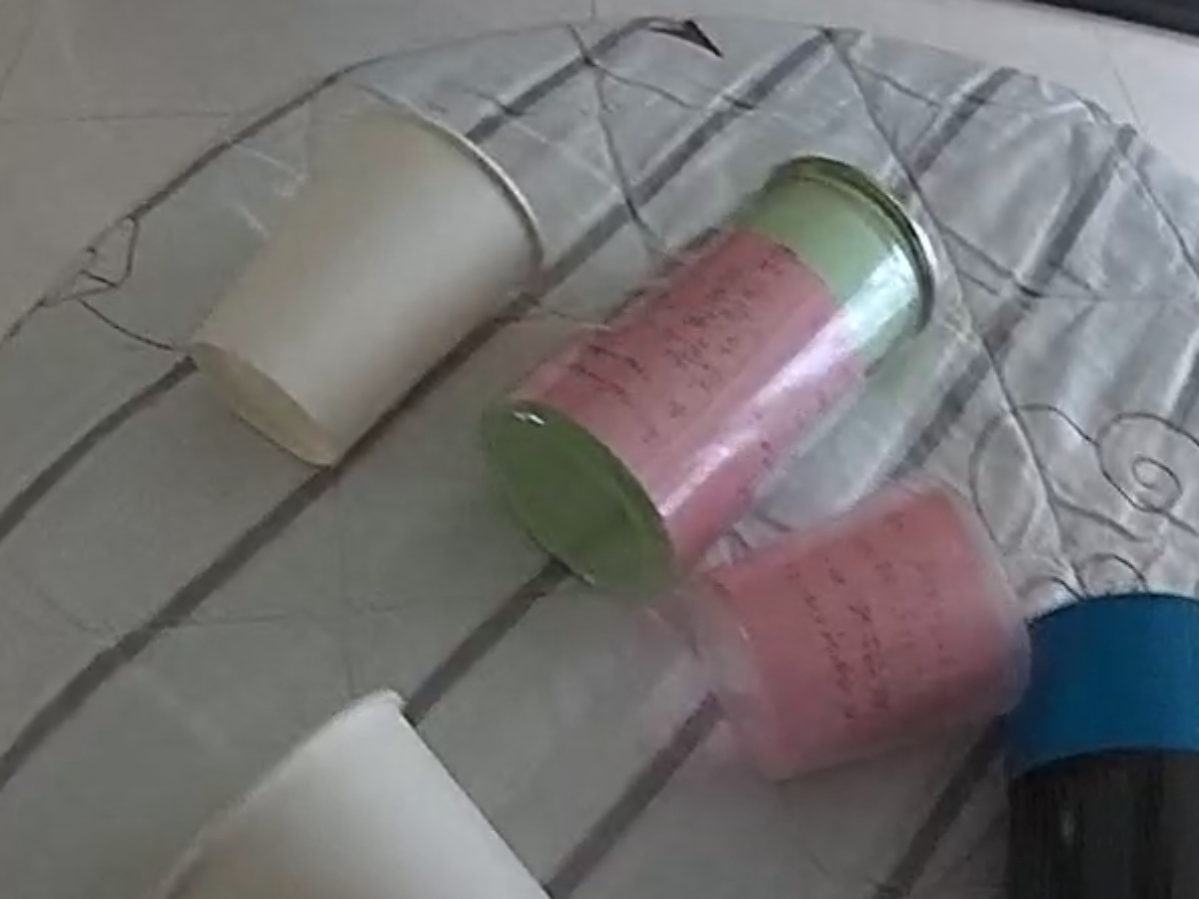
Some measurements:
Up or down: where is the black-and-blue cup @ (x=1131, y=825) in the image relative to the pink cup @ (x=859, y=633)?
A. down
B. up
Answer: A. down
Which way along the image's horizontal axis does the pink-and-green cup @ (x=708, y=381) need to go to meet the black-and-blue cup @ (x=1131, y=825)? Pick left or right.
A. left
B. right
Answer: B. right
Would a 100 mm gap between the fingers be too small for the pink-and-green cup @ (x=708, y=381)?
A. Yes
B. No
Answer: B. No
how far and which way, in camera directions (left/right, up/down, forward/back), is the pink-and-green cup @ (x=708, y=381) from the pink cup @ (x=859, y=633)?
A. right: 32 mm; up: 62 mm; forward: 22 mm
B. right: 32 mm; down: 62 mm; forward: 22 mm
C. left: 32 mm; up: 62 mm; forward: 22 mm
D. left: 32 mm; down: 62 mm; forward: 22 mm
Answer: C. left: 32 mm; up: 62 mm; forward: 22 mm
